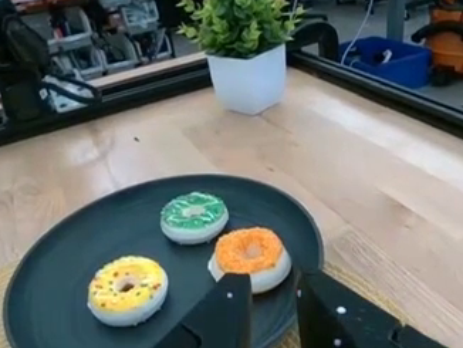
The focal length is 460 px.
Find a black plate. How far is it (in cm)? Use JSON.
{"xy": [64, 344], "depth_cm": 25.8}
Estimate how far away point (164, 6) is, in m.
1.998
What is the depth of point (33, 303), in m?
0.282
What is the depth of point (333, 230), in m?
0.330
